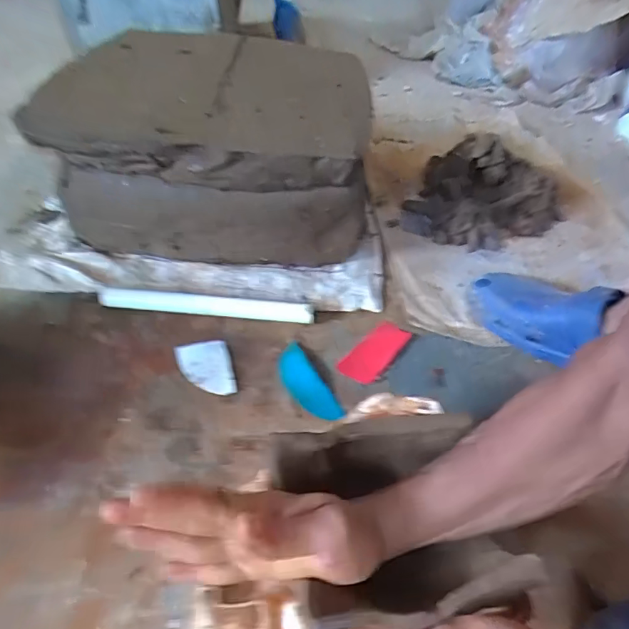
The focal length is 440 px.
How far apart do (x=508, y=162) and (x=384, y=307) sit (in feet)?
1.166

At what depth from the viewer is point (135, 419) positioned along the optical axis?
46.0cm

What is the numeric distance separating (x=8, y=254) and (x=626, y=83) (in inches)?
55.53

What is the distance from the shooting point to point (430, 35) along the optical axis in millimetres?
1514

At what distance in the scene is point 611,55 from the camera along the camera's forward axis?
42.53 inches

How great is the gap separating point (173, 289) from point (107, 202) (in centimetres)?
13.5

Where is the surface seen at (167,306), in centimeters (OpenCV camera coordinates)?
(-18.7, -1.0, 55.5)

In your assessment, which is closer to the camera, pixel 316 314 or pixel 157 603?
pixel 157 603

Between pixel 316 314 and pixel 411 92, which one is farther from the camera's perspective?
pixel 411 92

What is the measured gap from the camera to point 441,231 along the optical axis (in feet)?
2.314

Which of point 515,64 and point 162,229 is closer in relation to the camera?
point 162,229

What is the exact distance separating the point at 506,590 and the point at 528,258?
0.526 meters

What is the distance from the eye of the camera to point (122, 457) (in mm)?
429

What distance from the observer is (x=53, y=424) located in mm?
447

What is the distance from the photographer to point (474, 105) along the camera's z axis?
1.095m

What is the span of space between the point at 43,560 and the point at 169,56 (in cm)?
64.2

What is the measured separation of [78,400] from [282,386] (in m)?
0.221

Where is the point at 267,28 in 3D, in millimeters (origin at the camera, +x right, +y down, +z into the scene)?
(-164, -988, 1507)

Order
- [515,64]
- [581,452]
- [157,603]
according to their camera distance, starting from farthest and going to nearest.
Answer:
[515,64], [157,603], [581,452]

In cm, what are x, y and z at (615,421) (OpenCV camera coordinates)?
(21.9, 7.8, 31.7)

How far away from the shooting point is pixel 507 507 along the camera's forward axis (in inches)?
12.28

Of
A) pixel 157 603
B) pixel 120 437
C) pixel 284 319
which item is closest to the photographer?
pixel 157 603

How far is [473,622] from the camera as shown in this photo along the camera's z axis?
25.2 cm
